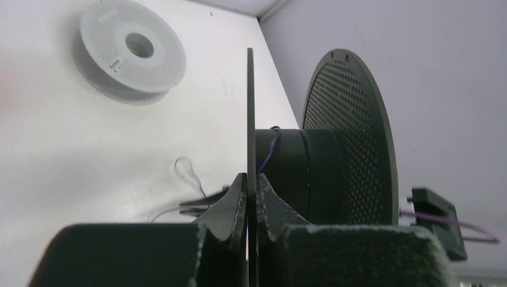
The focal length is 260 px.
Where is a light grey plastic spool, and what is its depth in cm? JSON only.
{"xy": [129, 53], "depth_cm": 48.0}
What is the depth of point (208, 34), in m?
0.743
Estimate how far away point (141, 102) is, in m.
0.538
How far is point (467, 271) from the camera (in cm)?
73.3
